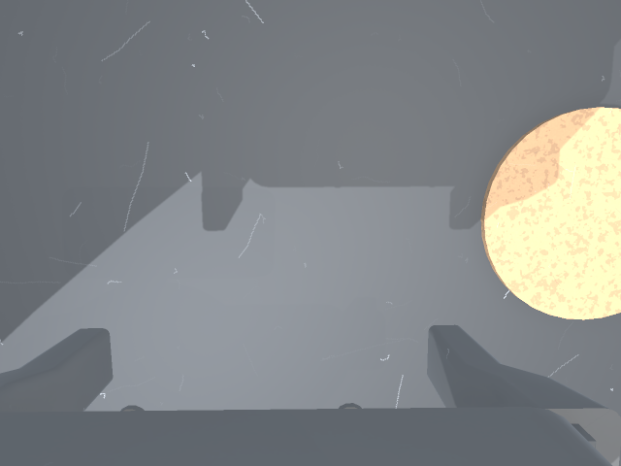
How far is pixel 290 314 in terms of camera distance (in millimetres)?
206

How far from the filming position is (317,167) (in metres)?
0.196

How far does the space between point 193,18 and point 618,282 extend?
0.206m

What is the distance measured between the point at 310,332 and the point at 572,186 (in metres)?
0.125

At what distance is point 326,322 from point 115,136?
0.118 meters

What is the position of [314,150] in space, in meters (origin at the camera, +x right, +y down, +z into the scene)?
(0.002, -0.034, 0.195)

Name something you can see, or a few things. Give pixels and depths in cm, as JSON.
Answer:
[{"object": "coaster", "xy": [560, 216], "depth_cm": 19.6}]

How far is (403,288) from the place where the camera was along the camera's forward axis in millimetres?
205

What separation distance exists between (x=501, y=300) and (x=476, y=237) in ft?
0.100

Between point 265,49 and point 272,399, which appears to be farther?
point 272,399

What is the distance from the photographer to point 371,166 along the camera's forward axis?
0.196 m

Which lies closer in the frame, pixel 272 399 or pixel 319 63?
pixel 319 63

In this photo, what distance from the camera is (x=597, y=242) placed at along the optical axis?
0.198 metres

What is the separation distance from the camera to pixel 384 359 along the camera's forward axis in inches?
8.26

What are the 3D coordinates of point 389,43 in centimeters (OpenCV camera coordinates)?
(3.1, -7.5, 18.8)

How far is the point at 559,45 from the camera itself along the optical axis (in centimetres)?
18.9

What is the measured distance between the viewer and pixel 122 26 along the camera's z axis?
0.187 meters
